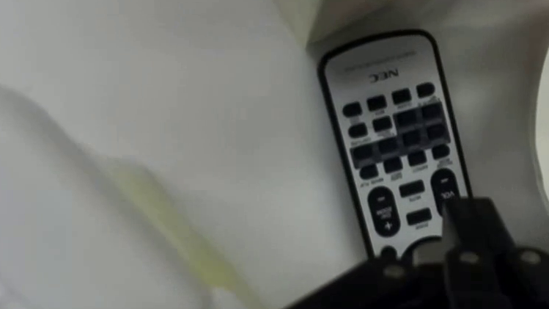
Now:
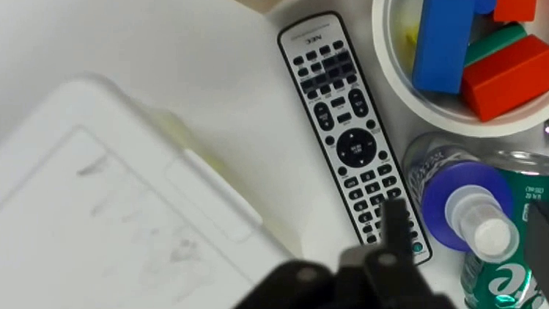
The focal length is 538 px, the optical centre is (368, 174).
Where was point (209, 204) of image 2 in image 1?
out of view
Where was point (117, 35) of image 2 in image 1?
[35, 46]
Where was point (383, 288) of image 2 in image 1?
on the gripper
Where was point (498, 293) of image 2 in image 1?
out of view
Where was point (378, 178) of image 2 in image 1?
out of view
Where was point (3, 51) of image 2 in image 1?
out of view
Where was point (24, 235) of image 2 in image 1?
out of view
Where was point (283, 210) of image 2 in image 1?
out of view
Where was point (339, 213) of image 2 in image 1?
out of view
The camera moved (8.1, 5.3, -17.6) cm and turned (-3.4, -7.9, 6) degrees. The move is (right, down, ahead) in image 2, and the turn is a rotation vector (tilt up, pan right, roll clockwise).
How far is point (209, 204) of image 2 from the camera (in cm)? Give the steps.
Match in image 1: out of view, so can't triangulate
Estimated depth ≈ 32.0 cm
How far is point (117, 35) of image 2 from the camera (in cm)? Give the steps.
Match in image 1: (35, 46)
Lens distortion: small
With the camera's turn undone = (35, 46) rotated by (3.4, 7.9, -6) degrees = (114, 52)
Disparity in y = 52 − 35 = 17 px
Pixels from centre = 52 − 174 = -122 px
Depth = (focal length × move down − pixels from centre × move ahead) ÷ disparity = (538 × 5.3 − (-122) × (-17.6)) ÷ 17 = (2851.4 − 2147.2) ÷ 17 = 704.2 ÷ 17 = 41.4 cm
